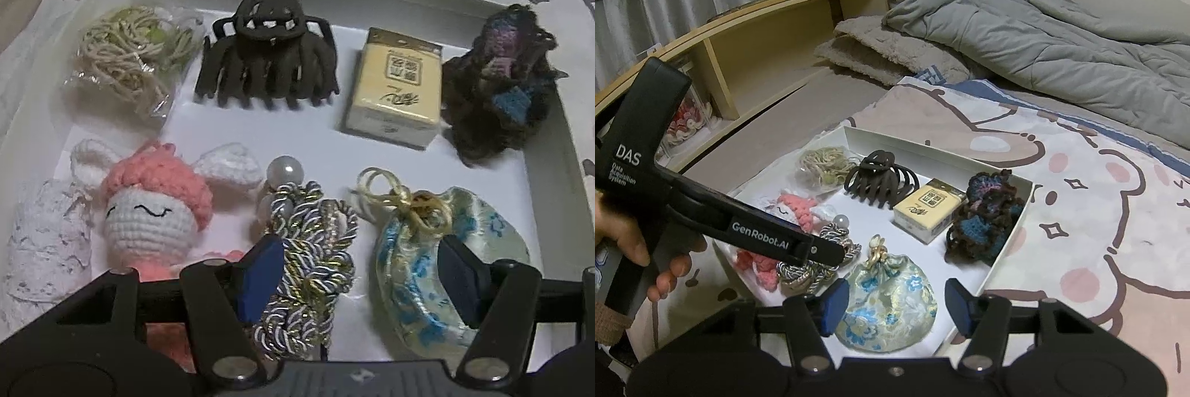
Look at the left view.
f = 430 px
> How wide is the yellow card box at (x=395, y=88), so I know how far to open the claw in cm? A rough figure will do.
5 cm
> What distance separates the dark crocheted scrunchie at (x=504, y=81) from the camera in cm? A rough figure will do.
25 cm
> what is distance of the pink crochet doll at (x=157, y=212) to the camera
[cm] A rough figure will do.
16 cm
